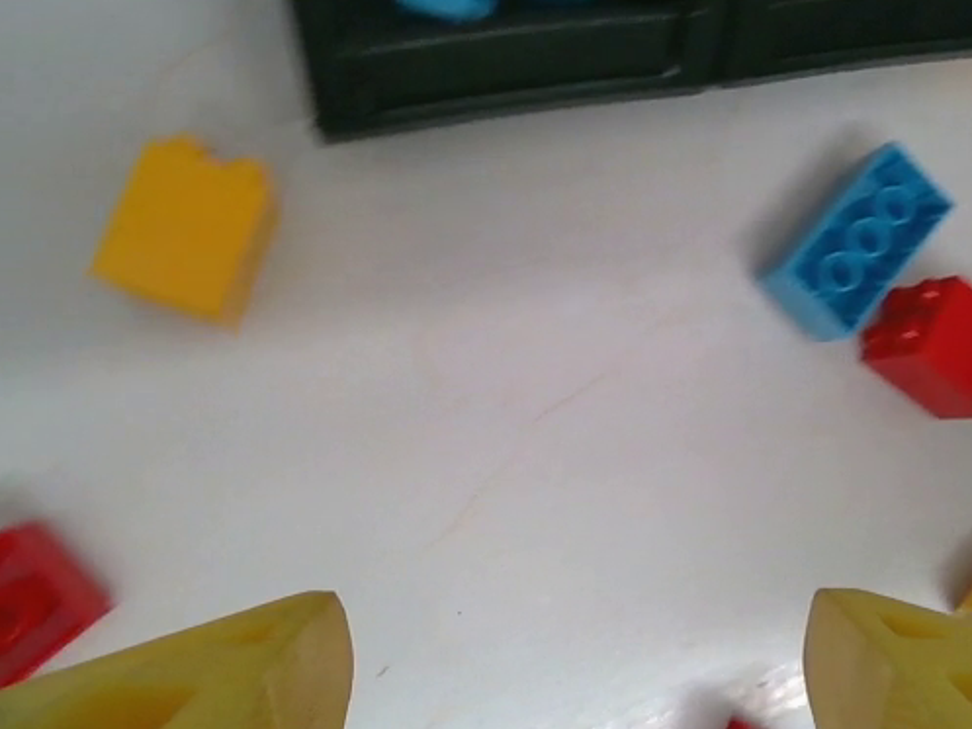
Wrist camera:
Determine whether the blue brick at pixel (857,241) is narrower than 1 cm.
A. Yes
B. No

B

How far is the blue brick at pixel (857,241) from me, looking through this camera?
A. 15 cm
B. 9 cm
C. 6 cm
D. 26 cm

D

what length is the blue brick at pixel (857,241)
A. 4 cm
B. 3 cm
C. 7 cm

C

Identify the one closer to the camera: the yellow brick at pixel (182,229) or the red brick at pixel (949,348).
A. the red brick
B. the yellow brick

B

